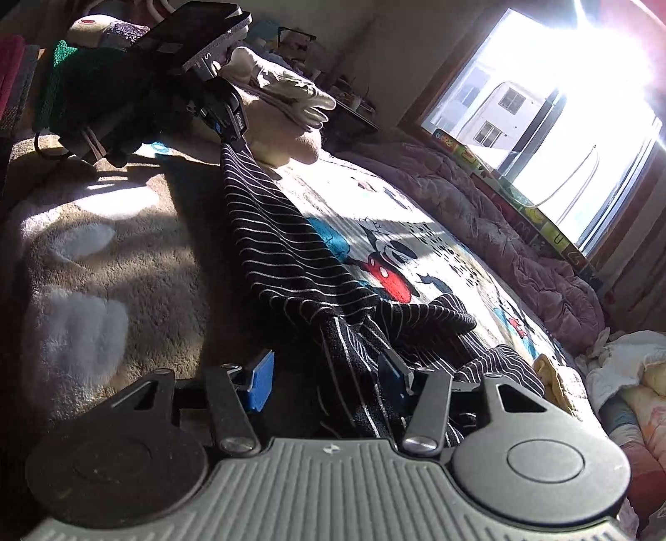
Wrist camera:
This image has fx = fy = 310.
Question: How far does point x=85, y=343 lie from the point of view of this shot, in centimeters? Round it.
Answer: 12

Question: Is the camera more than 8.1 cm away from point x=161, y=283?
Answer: yep

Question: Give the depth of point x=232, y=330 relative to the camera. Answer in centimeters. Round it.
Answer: 19

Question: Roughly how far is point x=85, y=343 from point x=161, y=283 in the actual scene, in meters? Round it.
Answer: 0.07

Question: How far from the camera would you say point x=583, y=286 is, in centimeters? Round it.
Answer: 120

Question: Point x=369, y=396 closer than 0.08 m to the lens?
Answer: nope

